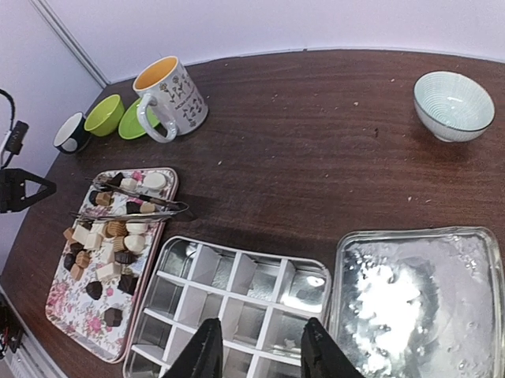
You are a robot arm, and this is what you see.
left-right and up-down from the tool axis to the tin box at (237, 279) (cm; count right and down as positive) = (-2, 10)
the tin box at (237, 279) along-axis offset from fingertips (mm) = 132
